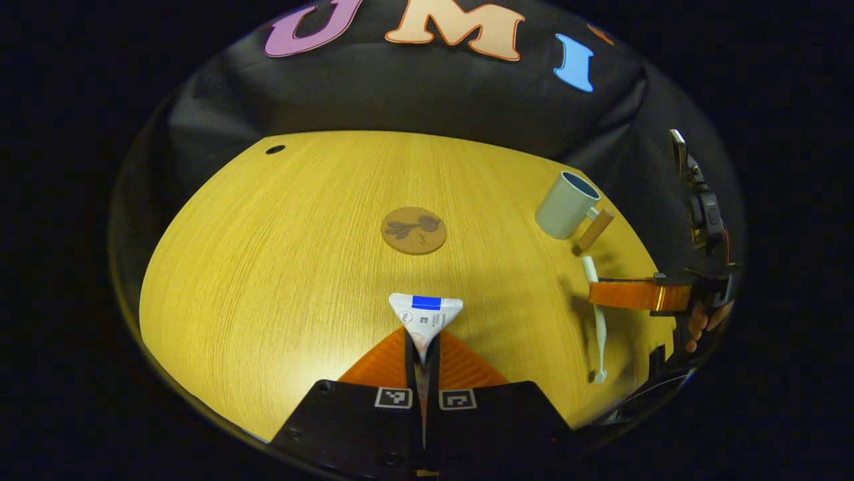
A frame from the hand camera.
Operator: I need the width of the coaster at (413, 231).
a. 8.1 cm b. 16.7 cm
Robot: a. 8.1 cm
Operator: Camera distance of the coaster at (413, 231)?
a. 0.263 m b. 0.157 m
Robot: a. 0.263 m
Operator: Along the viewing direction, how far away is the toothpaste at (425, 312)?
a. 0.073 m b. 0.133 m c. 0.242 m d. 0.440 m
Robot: b. 0.133 m
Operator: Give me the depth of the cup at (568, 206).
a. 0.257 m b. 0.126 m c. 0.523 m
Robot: a. 0.257 m
